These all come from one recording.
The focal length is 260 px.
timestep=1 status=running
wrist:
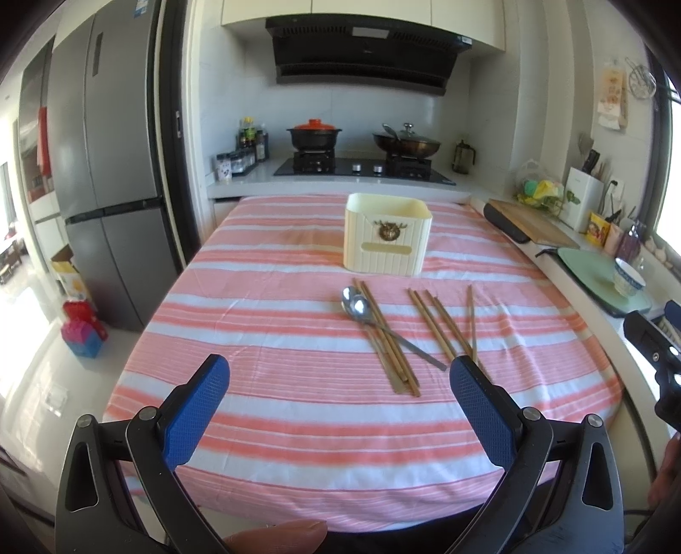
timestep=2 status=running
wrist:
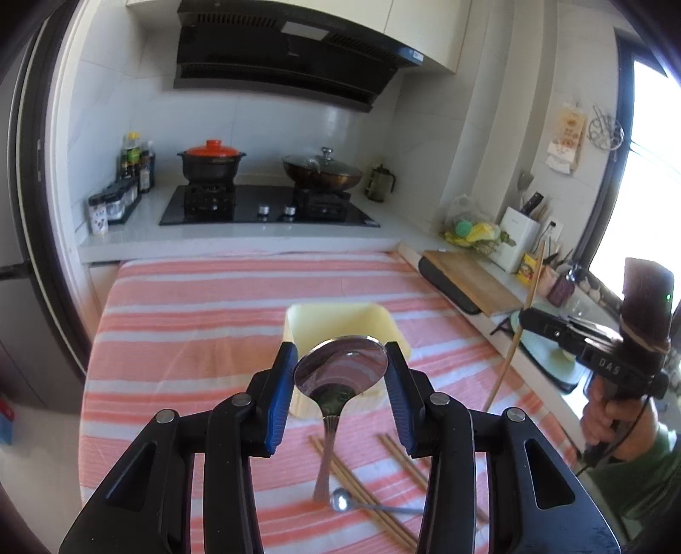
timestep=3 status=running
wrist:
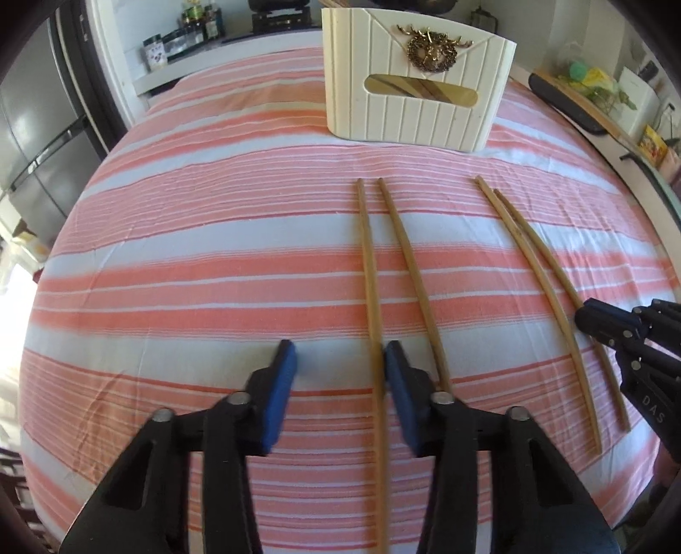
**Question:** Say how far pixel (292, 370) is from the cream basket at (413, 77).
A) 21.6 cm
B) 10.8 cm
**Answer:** A

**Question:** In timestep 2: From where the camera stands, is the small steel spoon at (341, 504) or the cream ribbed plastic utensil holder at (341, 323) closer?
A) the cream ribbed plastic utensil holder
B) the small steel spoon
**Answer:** B

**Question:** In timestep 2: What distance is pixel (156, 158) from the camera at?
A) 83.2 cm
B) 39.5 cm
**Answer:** A

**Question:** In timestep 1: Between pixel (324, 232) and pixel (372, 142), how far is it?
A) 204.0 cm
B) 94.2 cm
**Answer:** B

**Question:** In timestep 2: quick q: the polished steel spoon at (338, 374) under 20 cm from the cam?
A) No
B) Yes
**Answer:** B

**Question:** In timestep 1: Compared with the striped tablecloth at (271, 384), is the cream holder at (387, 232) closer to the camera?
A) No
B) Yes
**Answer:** A

